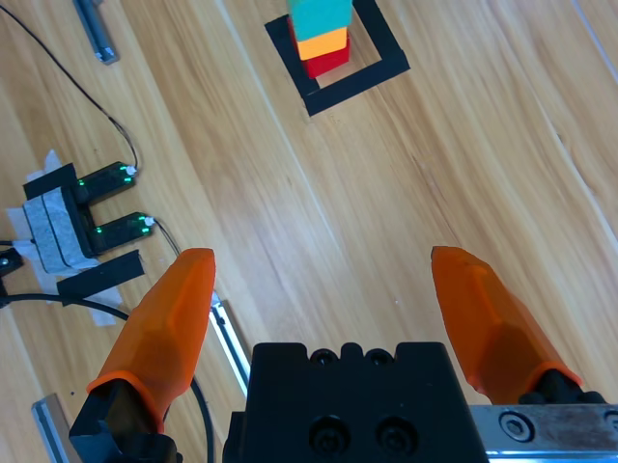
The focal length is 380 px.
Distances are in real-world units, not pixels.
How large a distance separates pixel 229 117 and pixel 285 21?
10.6 cm

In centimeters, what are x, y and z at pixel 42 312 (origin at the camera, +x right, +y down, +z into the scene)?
(-26.0, 7.1, 36.4)

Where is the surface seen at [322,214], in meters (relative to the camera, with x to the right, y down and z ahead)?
(0.012, -0.023, 0.346)

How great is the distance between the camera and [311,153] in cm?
34.9

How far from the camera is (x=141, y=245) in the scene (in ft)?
1.175

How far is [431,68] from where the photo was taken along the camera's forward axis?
34.3 centimetres

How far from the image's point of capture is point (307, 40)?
0.287 meters

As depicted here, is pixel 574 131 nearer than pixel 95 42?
Yes

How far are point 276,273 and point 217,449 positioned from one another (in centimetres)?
17.0

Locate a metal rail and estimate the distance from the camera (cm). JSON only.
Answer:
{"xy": [227, 332], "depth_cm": 34.4}

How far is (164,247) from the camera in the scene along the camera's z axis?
356 millimetres

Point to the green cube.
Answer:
[319,14]

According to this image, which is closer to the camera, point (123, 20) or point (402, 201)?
point (402, 201)

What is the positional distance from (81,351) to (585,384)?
456mm

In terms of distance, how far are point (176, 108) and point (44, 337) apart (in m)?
0.255

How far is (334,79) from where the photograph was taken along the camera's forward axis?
1.150 ft

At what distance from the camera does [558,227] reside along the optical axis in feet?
1.073

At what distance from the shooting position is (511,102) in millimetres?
336

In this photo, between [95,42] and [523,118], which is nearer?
[523,118]

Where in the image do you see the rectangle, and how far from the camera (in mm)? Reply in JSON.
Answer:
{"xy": [356, 82], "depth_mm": 349}
